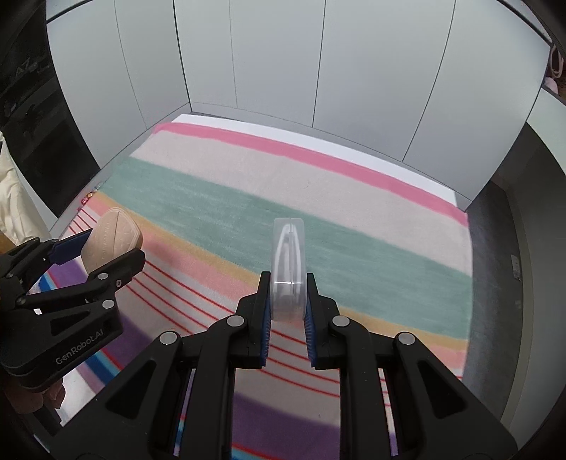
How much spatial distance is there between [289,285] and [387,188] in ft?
0.779

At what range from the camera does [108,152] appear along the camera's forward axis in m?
0.864

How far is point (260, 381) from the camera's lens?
5.69 inches

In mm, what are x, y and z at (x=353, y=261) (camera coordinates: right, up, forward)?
(71, -39, 209)

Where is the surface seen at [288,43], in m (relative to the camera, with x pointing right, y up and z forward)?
(0.020, 0.768, 0.699)

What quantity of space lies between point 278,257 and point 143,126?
53.99 inches

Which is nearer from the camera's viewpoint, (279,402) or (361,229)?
(279,402)

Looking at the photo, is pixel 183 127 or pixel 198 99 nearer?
pixel 183 127

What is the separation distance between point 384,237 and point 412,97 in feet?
2.501

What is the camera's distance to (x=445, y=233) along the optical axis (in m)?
0.230

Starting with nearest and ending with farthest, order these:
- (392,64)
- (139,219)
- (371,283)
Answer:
(371,283) → (139,219) → (392,64)

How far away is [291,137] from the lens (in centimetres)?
32.3

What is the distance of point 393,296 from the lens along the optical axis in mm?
188

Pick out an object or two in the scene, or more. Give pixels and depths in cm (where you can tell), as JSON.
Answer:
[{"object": "blanket", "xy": [247, 198], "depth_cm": 25.2}, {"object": "clear plastic case", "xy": [287, 262]}]

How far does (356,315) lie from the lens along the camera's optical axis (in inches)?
7.03

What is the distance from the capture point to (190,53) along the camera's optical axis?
2.977 feet

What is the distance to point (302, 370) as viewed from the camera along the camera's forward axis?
0.151 m

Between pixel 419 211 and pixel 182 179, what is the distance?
321 mm
